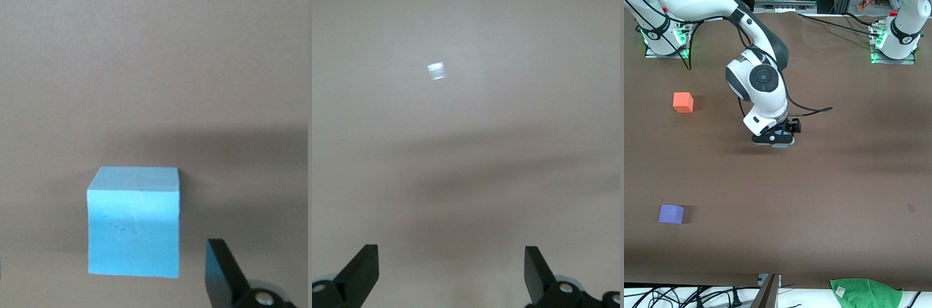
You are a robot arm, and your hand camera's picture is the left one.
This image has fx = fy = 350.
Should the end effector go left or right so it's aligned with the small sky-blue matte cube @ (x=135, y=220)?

Right, judging by the image.

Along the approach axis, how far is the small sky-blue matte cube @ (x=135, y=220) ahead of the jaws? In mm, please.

The small sky-blue matte cube @ (x=135, y=220): 51 mm.

